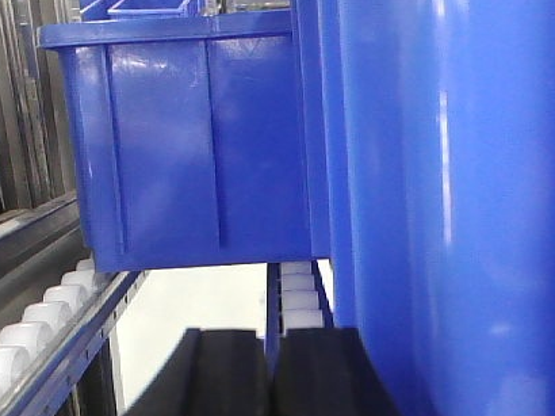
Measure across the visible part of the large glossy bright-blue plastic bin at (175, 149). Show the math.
True span ≈ 18.0 cm
Opposite edges: (167, 20), (184, 266)
Span in the image = √((184 − 167)² + (266 − 20)²) = 247 px
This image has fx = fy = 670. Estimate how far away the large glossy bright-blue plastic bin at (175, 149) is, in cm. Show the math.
Depth = focal length × true span ÷ span in the image = 670 × 18.0 ÷ 247 = 48.8 cm
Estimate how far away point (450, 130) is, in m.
0.103
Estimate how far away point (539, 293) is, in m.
0.102
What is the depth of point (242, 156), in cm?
49.2
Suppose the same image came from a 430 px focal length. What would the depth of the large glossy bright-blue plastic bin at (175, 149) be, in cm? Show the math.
Depth = focal length × true span ÷ span in the image = 430 × 18.0 ÷ 247 = 31.3 cm
